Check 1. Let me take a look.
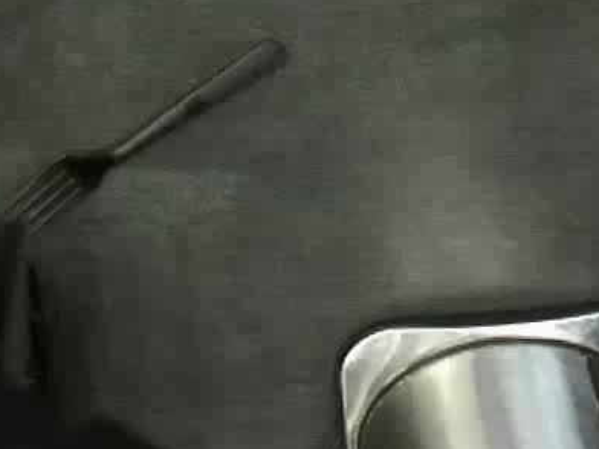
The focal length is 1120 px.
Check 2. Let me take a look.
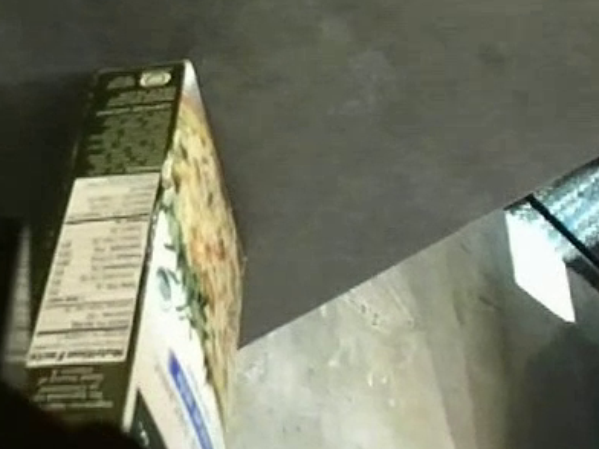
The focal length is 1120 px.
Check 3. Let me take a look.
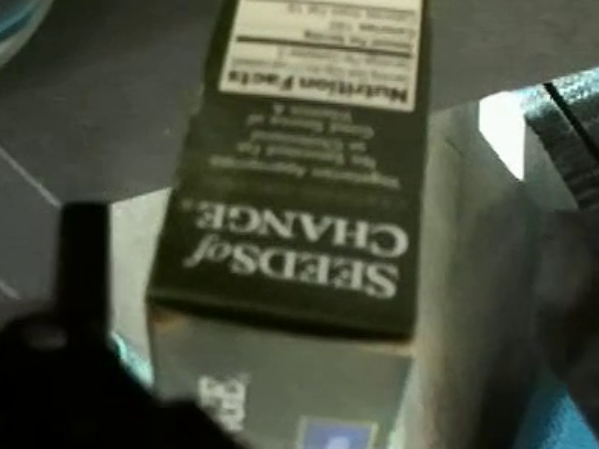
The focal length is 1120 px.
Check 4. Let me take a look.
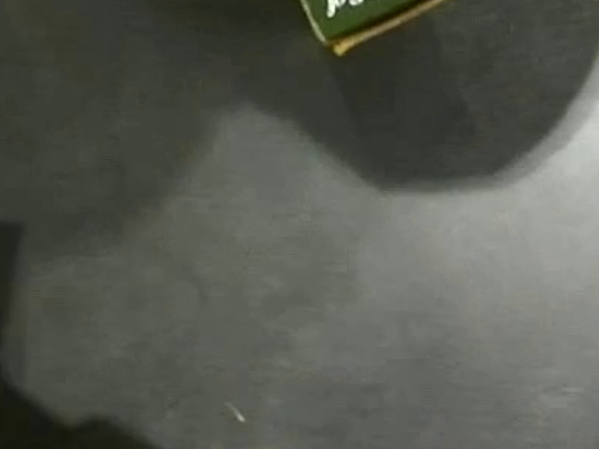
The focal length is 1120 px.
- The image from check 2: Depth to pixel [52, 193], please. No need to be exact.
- 45 centimetres
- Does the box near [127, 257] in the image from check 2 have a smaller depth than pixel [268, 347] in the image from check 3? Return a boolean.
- False
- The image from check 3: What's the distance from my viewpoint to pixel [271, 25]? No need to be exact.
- 18 centimetres
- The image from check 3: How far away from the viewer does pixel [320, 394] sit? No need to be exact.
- 15 centimetres
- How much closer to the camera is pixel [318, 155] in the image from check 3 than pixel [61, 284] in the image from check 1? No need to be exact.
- 42 centimetres
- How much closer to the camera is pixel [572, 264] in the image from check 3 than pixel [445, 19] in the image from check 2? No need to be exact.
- 22 centimetres
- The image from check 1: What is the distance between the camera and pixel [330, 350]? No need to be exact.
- 62 centimetres
